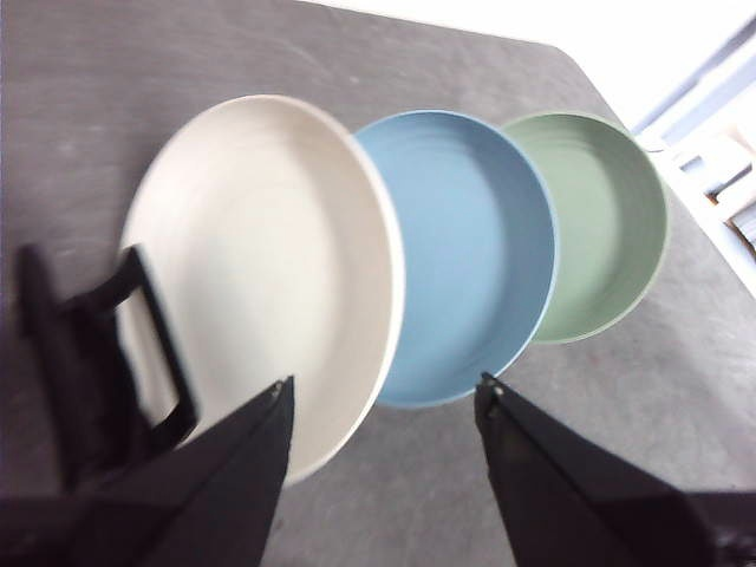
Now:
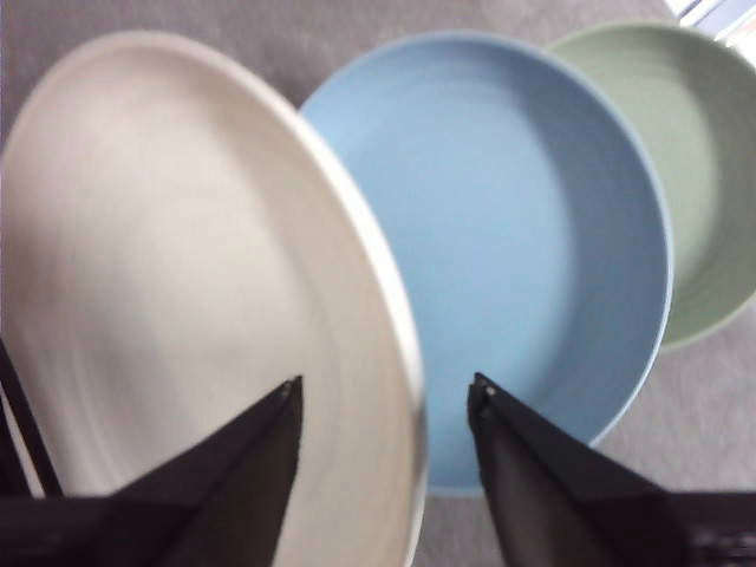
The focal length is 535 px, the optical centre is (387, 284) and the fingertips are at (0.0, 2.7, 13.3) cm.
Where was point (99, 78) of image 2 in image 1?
[233, 114]
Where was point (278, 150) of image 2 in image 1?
[342, 168]
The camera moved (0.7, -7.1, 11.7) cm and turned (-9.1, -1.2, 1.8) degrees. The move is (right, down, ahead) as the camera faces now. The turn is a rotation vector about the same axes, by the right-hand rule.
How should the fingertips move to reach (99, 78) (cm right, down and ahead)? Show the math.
Match in image 1: (233, 114)
Lens distortion: small
With the camera's turn undone = (233, 114) rotated by (9.1, 1.2, -1.8) degrees = (228, 21)
Shift in x = 228 − 99 = 129 px
Pixels from centre = 228 − 387 = -159 px
Depth = (focal length × move right − pixels from centre × move ahead) / shift = (535 × 0.7 − (-159) × 11.7) / 129 = (374.5 − (-1860.3)) / 129 = 2234.8 / 129 = 17.3 cm
Right of the camera = (x − centre x) × depth / focal length = (99 − 387) × 17.3 / 535 = -9.3 cm
Down from the camera = (y − centre y) × depth / focal length = (78 − 284) × 17.3 / 535 = -6.7 cm
Offset = (right, down, depth) − fingertips = (-9.3, -6.7, 17.3) − (0.0, 2.7, 13.3) = (-9.3, -9.4, 4.0) cm
Between the fingers? no
